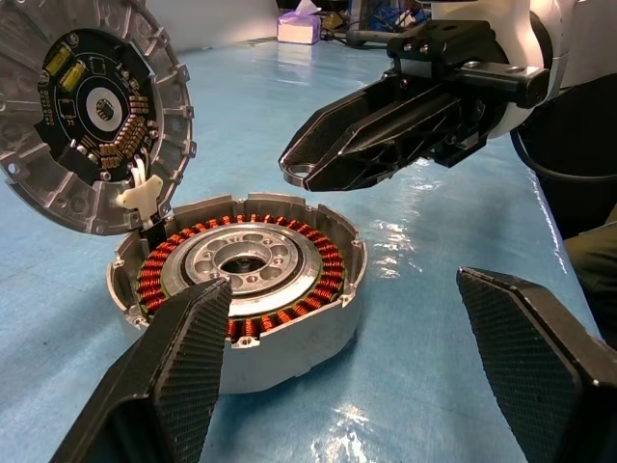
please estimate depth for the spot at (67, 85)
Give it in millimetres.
around 119 mm
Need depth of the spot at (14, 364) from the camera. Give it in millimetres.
around 135 mm
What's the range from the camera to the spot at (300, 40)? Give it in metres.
around 0.955 m
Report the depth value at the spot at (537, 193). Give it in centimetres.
around 28.6 cm
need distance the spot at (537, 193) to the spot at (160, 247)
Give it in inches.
around 10.7 in
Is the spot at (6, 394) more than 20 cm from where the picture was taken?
no
